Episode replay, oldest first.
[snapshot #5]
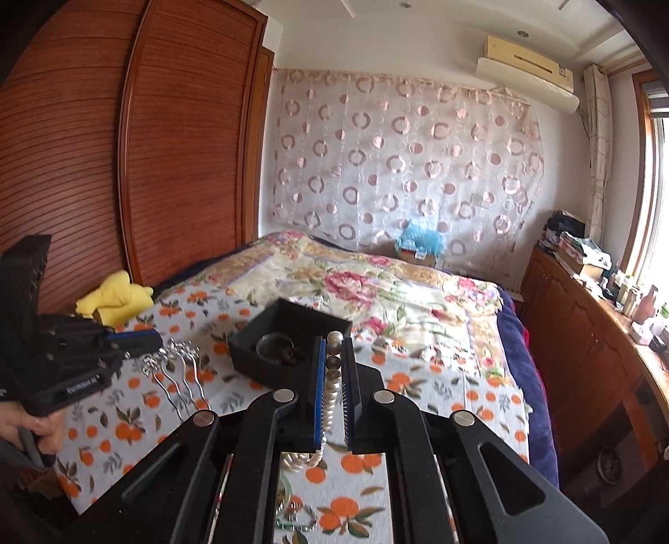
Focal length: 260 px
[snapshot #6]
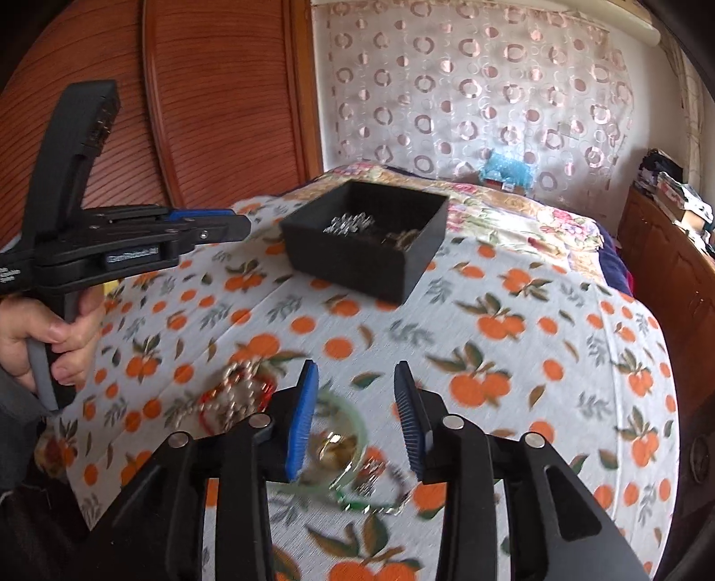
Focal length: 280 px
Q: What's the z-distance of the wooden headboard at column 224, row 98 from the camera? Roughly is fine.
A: 0.7 m.
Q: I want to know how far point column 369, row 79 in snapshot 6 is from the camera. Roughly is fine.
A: Close to 1.6 m.
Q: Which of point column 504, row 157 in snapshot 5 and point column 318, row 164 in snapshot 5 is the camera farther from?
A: I think point column 318, row 164 in snapshot 5.
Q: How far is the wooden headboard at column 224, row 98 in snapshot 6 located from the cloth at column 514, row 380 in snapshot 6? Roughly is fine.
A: Approximately 1.2 m.
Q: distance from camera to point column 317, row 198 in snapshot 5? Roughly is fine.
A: Its depth is about 2.1 m.
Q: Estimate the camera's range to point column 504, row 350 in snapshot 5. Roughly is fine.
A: It's roughly 0.8 m from the lens.
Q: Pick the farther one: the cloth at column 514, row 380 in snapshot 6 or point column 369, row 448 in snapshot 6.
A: That's the cloth at column 514, row 380 in snapshot 6.
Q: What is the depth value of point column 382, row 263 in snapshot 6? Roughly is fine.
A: It's roughly 0.2 m from the lens.
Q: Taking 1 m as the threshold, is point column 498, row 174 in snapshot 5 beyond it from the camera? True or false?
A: True
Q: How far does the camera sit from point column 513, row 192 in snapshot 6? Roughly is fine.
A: Estimated at 1.4 m.
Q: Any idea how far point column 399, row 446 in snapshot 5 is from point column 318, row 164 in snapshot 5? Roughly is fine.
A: It's about 2.2 m.
